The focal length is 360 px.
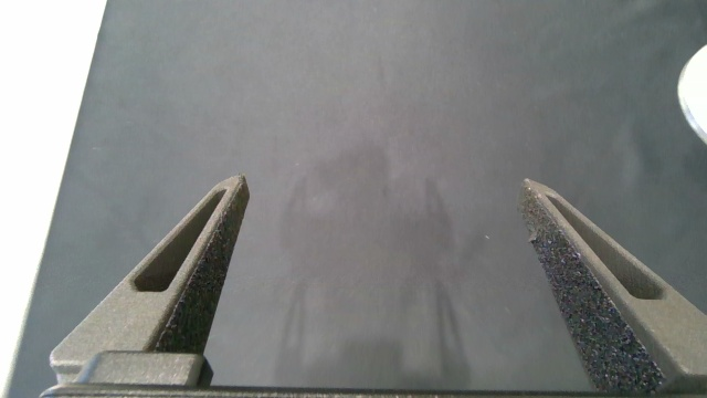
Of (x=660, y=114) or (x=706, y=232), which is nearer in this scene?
(x=706, y=232)

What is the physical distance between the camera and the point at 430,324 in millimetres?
242

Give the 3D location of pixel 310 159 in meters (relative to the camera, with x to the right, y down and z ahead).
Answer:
(-0.034, -0.032, 0.292)

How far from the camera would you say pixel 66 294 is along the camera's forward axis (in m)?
0.255

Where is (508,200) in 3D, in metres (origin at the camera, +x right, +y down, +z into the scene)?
(0.119, 0.002, 0.274)

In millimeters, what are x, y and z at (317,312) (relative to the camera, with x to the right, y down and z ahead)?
(-25, 78, 247)

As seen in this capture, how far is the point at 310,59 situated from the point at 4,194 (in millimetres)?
276

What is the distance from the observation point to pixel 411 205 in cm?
27.5

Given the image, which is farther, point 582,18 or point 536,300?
point 582,18

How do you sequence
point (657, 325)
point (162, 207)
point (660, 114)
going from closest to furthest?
point (657, 325) < point (162, 207) < point (660, 114)

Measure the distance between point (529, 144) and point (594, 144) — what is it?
0.176 feet

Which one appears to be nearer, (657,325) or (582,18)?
(657,325)

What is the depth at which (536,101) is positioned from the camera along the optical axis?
0.309 m

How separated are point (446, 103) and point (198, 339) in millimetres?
280

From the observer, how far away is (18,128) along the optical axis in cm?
31.2

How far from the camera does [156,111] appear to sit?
12.28 inches

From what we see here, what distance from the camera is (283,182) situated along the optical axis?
285 millimetres

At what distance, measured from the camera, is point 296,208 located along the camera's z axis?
0.276 m

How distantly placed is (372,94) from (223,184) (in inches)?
8.80

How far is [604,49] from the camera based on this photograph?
0.328m

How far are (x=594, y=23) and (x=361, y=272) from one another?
32.6 centimetres

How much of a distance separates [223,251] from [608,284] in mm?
97

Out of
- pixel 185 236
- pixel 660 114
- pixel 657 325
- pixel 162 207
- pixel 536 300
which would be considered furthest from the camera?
pixel 660 114
